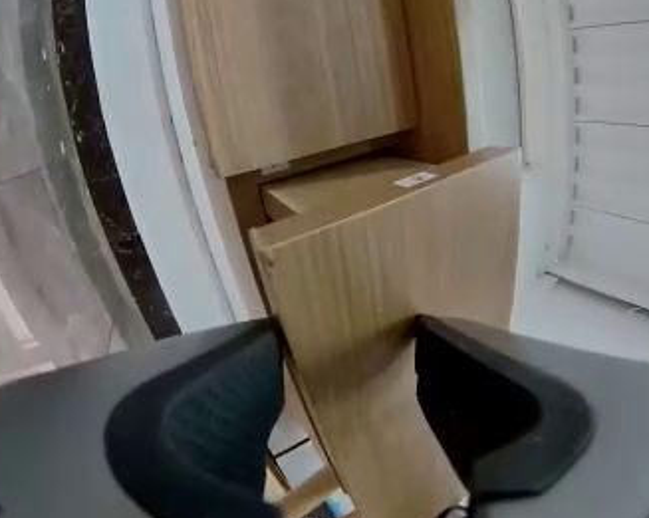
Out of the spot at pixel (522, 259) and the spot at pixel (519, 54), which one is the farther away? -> The spot at pixel (522, 259) is the more distant one.
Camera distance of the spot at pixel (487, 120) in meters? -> Estimated at 1.74 meters.
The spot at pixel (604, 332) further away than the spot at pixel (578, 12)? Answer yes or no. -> Yes
